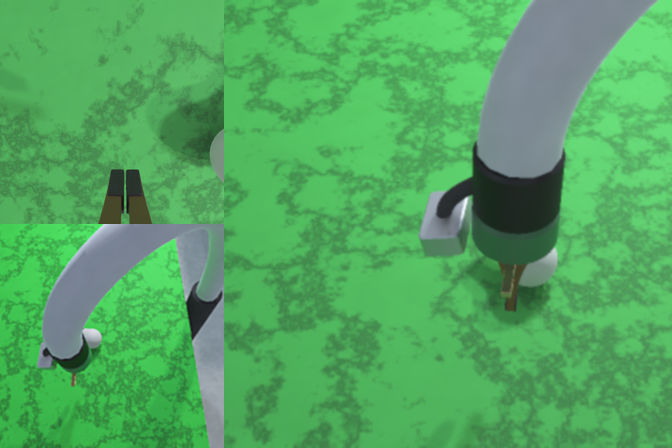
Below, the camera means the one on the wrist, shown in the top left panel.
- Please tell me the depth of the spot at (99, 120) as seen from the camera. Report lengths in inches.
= 6.3
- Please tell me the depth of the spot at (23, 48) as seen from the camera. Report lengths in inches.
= 6.0
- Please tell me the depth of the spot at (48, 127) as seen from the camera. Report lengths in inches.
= 6.5
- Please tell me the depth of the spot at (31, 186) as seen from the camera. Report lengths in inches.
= 7.1
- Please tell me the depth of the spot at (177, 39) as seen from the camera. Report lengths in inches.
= 5.6
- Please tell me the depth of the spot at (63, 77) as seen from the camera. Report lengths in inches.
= 6.1
